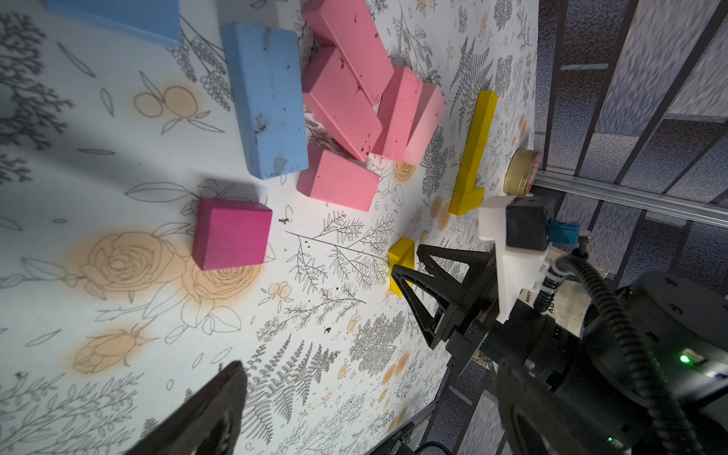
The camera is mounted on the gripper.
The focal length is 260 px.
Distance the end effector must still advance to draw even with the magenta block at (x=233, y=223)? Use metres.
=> The forward offset of the magenta block at (x=233, y=223) from the gripper's fingertips along the gripper's pointing direction is 0.047 metres.
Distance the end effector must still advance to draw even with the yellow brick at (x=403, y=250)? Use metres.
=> The forward offset of the yellow brick at (x=403, y=250) from the gripper's fingertips along the gripper's pointing direction is 0.172 metres.
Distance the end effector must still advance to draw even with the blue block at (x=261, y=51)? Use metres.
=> The forward offset of the blue block at (x=261, y=51) from the gripper's fingertips along the gripper's pointing direction is 0.065 metres.
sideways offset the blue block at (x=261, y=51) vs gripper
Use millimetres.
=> The arm's lateral step to align the jaws with the blue block at (x=261, y=51) is 45 millimetres to the left.
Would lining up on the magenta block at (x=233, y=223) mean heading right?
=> no
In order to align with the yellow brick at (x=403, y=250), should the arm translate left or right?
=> The side of the gripper that the yellow brick at (x=403, y=250) is on is the right.
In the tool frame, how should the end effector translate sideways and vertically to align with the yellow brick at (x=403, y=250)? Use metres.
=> The in-plane displacement from the gripper axis to the yellow brick at (x=403, y=250) amounts to 0.039 metres to the right and 0.058 metres down.
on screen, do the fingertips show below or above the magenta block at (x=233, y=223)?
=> In the picture, the fingertips are below the magenta block at (x=233, y=223).
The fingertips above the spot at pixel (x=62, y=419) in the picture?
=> Yes.
